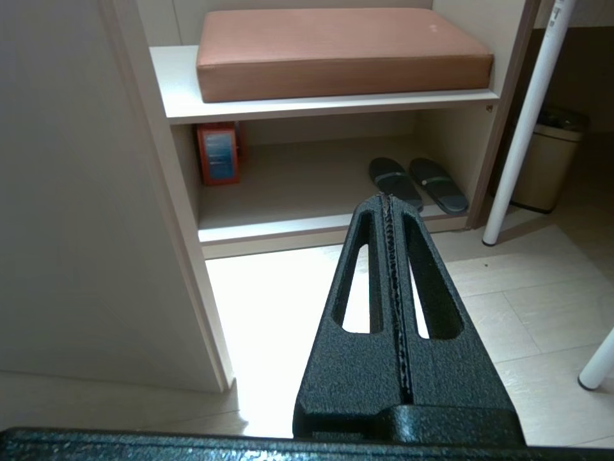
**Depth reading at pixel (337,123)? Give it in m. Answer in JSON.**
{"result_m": 1.461}

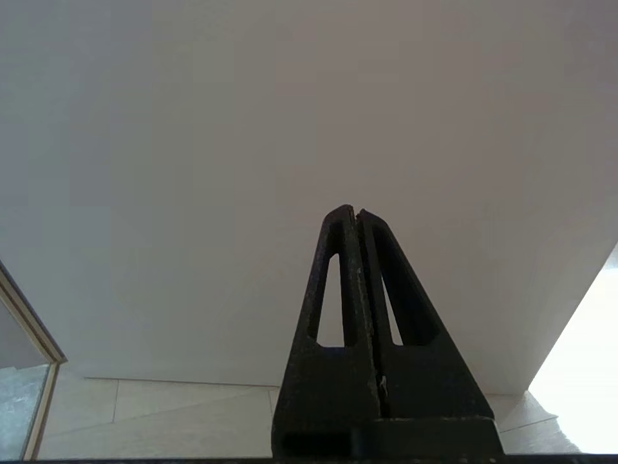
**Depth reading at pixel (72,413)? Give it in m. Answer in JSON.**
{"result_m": 0.838}

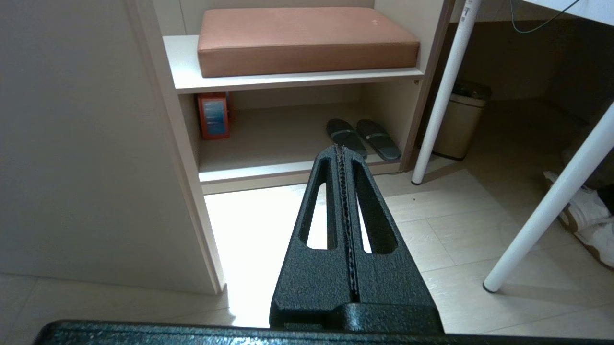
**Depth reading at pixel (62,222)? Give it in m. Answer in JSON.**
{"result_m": 0.703}

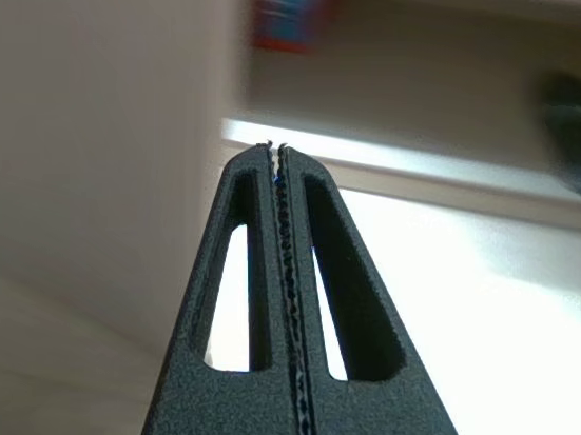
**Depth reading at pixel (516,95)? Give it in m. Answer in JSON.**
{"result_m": 1.251}

